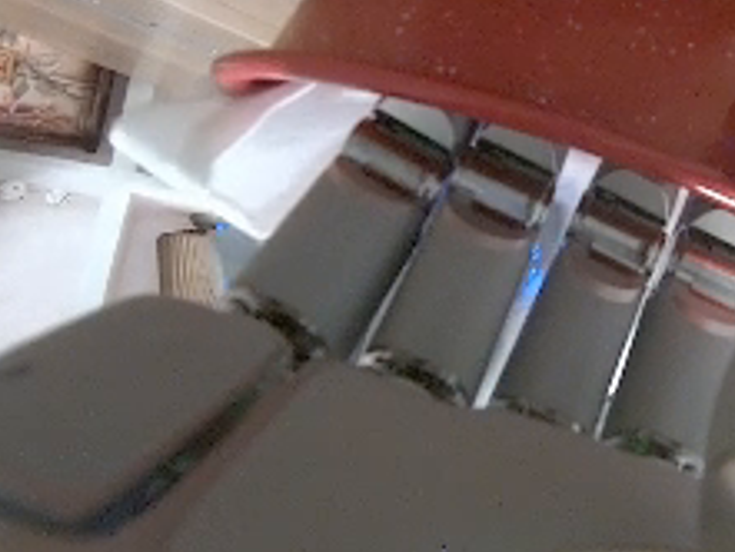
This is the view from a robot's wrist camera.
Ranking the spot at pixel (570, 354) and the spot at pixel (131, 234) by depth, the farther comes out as the spot at pixel (131, 234).
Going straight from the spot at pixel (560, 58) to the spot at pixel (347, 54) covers 3.5 cm.
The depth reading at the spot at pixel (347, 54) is 12.4 cm.
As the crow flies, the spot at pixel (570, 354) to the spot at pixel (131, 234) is 66.1 cm.
